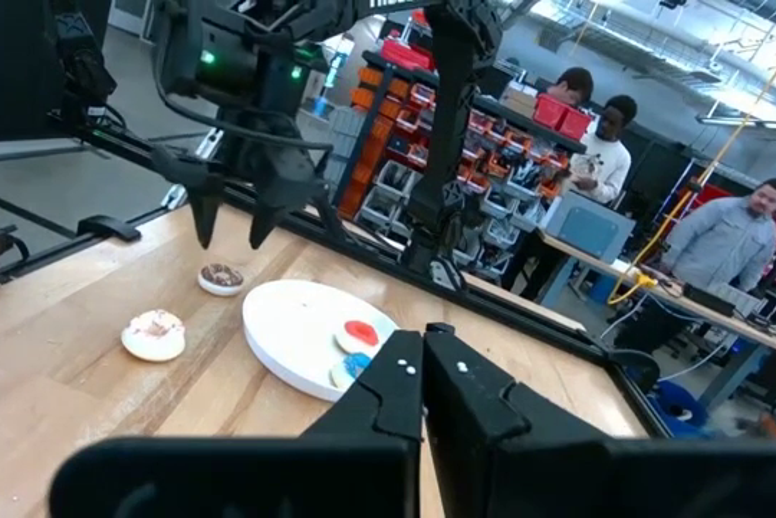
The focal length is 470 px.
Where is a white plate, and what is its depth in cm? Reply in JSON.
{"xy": [296, 310], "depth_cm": 52.1}
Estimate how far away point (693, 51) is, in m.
4.088
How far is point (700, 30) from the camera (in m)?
4.013
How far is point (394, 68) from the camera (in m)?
2.375
